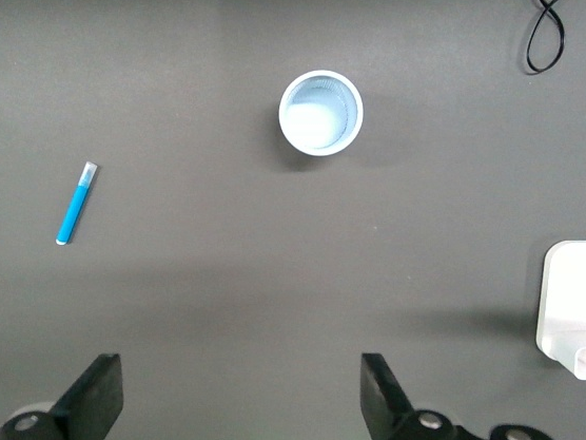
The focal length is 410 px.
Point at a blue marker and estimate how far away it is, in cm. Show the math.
Position in the image: (86, 175)
Edge pixels: (60, 243), (92, 163)
Span in pixels = √((92 − 60)² + (243 − 163)²) = 86 px
Physical span ≈ 13.1 cm
Depth = focal length × physical span / span in pixels = 410 × 13.1 / 86 = 62.5 cm
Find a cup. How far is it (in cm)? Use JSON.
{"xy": [321, 103], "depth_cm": 52.0}
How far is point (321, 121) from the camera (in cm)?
52.8
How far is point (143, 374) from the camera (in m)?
0.647
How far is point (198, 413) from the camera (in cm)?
65.1
